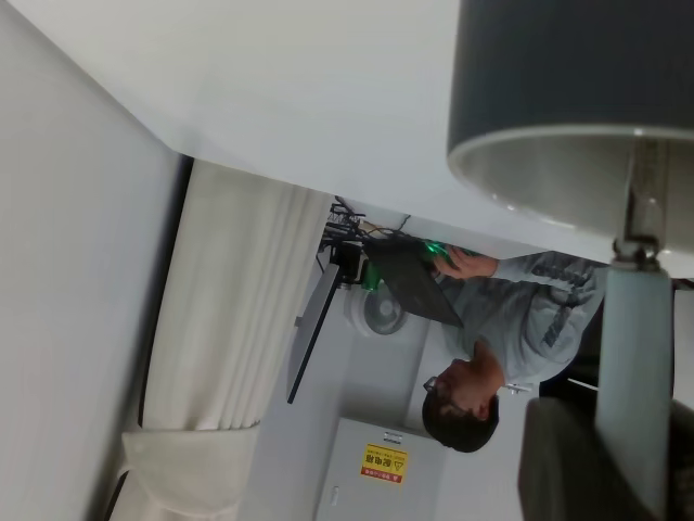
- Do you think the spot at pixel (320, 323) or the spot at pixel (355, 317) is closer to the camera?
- the spot at pixel (320, 323)
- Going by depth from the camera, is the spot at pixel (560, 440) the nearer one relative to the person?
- yes
